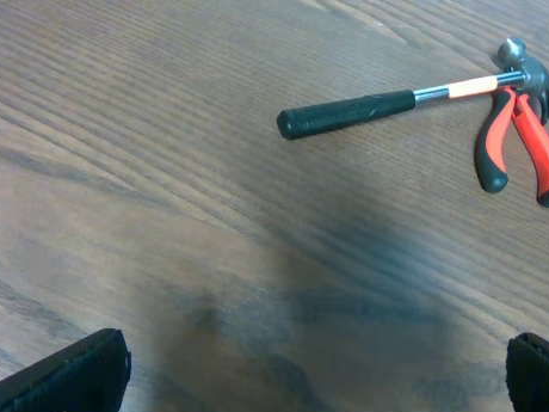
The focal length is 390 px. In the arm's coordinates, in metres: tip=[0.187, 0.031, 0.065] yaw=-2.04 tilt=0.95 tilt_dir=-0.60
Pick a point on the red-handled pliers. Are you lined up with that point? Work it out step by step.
Red-handled pliers: pixel (511, 103)
Going straight down, the gripper lands at: (284, 379)
Gap right in the image: about 0.135 m
Gap up in the image: about 0.163 m
Image right, in the arm's axes = (cos(yaw), sin(yaw)) = (cos(-2.04), sin(-2.04)) = (-0.452, -0.892)
Image up, in the arm's axes = (-sin(yaw), cos(yaw)) = (0.892, -0.452)
Move = gap right * image right + gap up * image up = 0.135 * (-0.452, -0.892) + 0.163 * (0.892, -0.452) = (0.084, -0.194) m
New position = tip + move = (0.187, 0.031) + (0.084, -0.194) = (0.271, -0.163) m
Distance to move = sqrt(0.084^2 + (-0.194)^2) = 0.211 m
Lined up (within 0.02 m)? 0.211 >= 0.02, so no
